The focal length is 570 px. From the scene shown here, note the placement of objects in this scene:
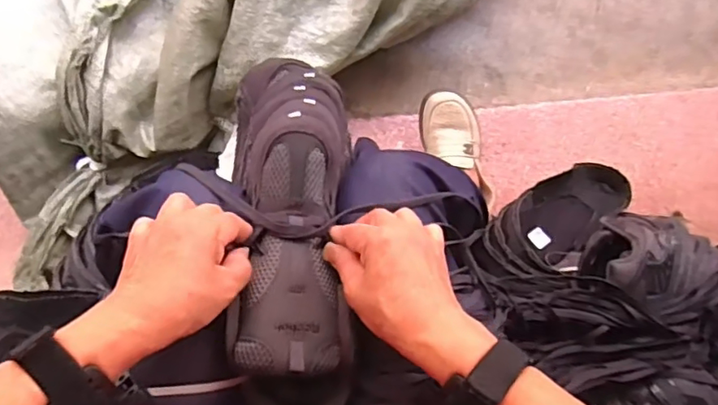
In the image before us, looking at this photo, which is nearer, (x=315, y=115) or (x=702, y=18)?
(x=315, y=115)

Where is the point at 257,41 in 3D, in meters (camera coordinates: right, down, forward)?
(-0.138, -0.218, 0.768)

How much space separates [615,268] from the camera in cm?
70.2

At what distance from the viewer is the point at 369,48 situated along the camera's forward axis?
0.827m

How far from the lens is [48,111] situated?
763 mm

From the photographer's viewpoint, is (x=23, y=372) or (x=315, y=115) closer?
(x=23, y=372)

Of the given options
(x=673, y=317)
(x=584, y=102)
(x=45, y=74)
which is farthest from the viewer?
(x=584, y=102)

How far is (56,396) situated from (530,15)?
0.985m

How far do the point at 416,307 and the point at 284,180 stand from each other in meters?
0.152

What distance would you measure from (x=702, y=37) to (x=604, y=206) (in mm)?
441

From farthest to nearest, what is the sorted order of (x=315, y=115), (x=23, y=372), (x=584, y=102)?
(x=584, y=102), (x=315, y=115), (x=23, y=372)

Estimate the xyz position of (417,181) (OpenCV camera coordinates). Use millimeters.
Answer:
(48, -17, 472)

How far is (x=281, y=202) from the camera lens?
0.439 m

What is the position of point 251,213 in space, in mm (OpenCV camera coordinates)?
(-83, 8, 437)

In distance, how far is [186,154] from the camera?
844mm

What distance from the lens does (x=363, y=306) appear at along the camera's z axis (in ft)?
1.219

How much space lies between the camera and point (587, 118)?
3.240 feet

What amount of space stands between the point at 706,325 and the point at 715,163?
0.334 m

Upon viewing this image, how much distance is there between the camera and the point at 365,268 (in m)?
0.379

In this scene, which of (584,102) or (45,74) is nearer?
(45,74)

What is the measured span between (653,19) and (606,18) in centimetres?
9.1

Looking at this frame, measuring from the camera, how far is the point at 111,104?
0.773m

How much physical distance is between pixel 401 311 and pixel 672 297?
498 millimetres
